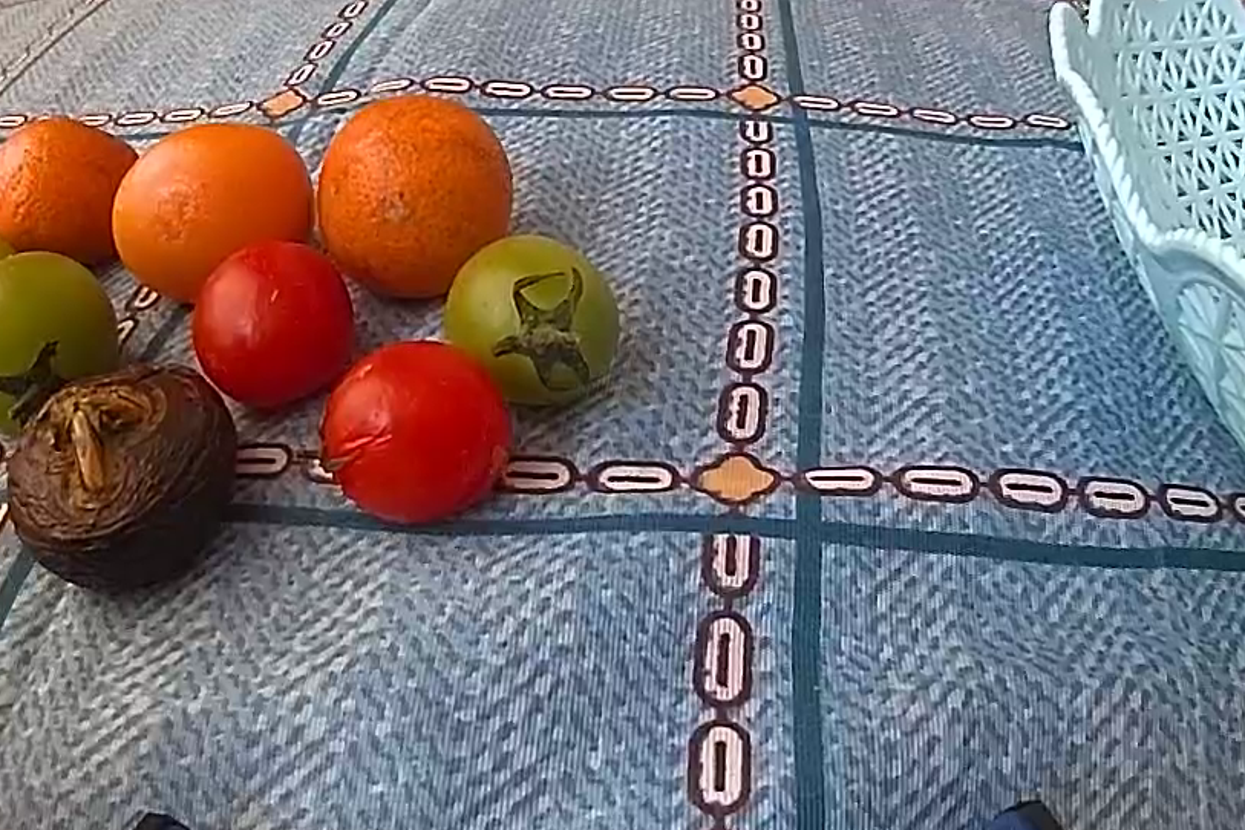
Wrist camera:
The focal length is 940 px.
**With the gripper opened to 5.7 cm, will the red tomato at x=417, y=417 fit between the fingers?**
yes

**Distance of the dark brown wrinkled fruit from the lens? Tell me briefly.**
The camera is 12.8 cm from the dark brown wrinkled fruit.

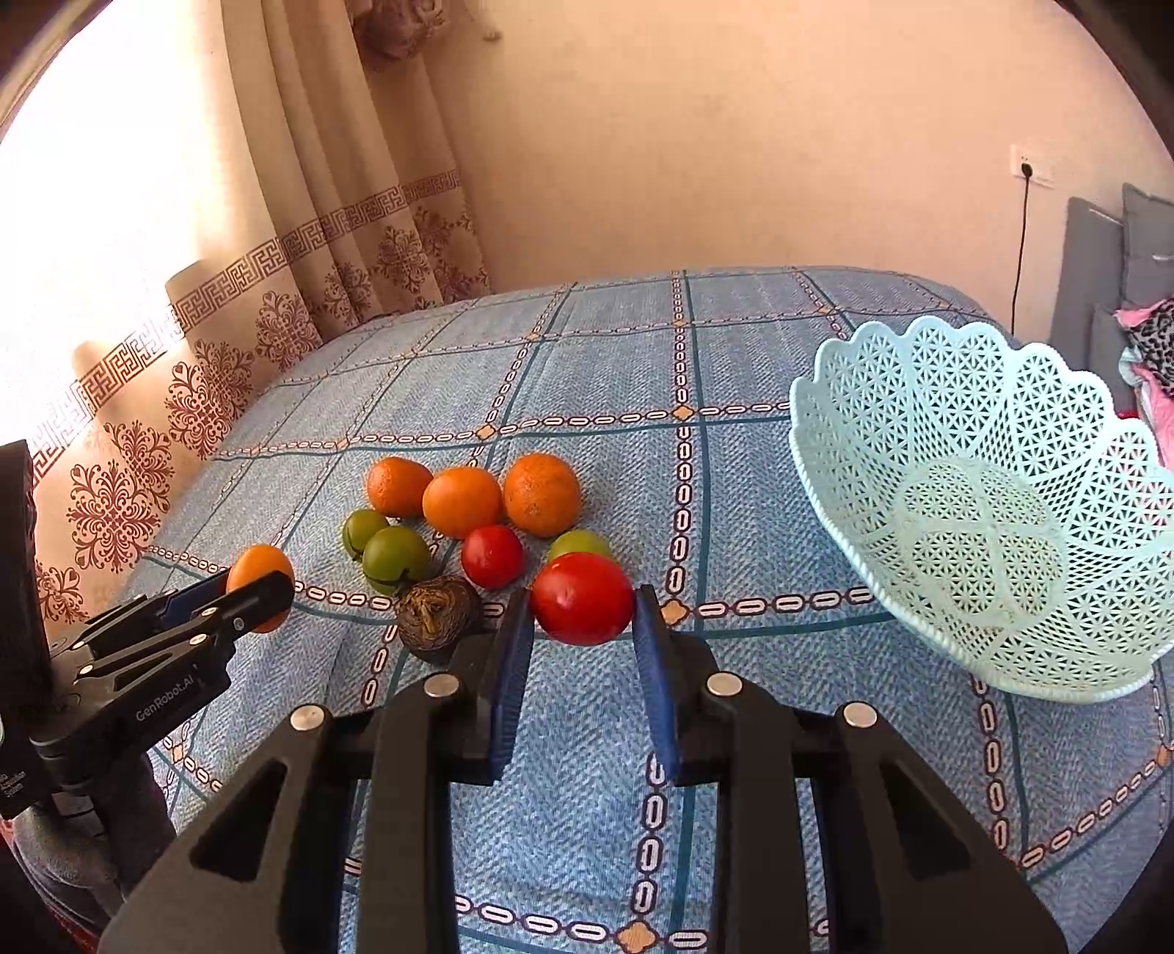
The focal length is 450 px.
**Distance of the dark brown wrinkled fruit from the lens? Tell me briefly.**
The camera is 17.7 cm from the dark brown wrinkled fruit.

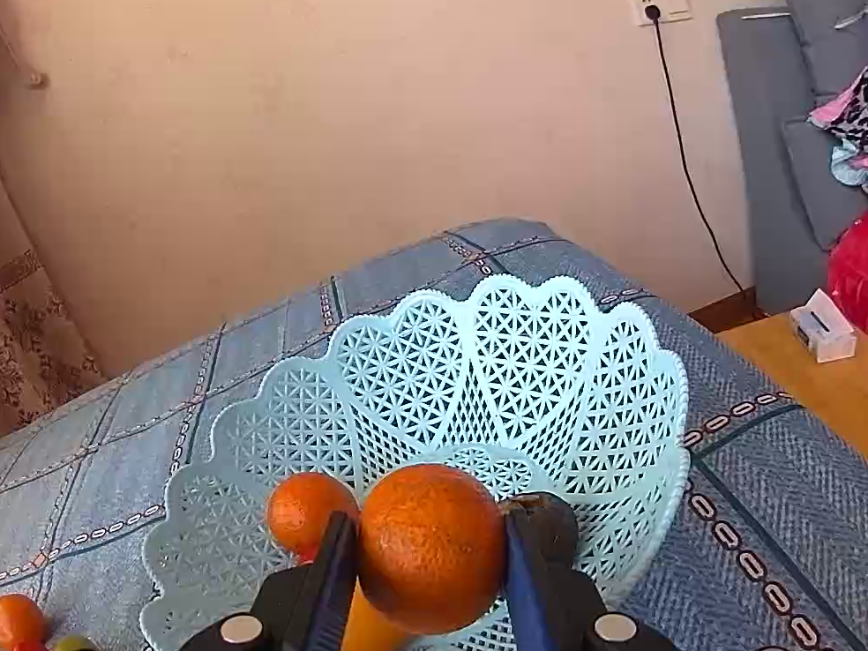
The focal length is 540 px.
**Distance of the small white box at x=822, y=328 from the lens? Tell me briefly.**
The camera is 82.0 cm from the small white box at x=822, y=328.

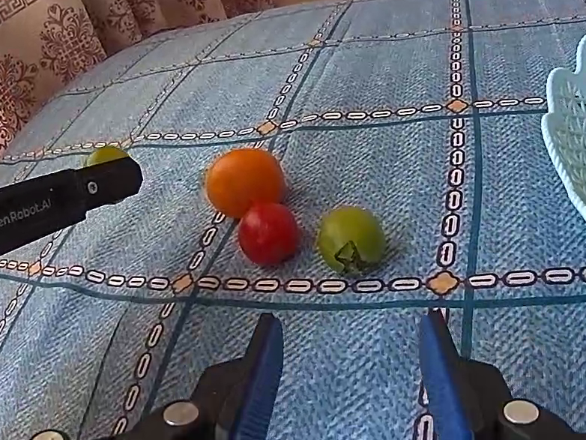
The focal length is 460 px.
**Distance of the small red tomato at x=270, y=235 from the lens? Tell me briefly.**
The camera is 20.8 cm from the small red tomato at x=270, y=235.

